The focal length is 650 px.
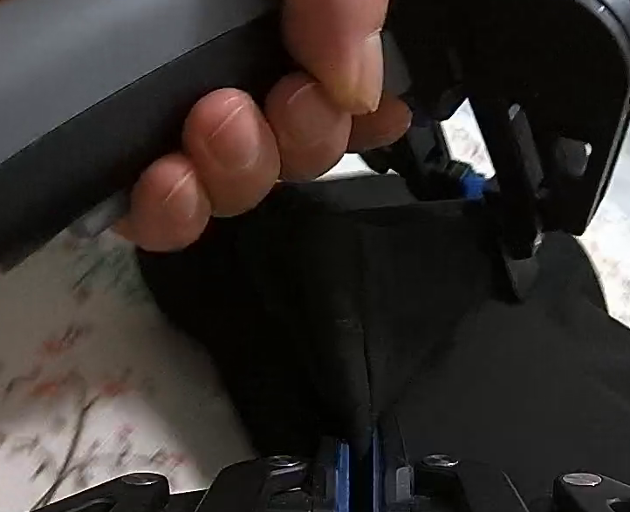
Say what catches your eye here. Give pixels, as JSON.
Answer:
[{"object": "pants", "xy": [626, 413]}]

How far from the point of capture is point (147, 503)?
0.08 meters

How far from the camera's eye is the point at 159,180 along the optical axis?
0.383ft

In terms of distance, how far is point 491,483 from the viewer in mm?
87

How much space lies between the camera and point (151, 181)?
4.60 inches

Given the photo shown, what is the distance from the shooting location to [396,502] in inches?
3.70
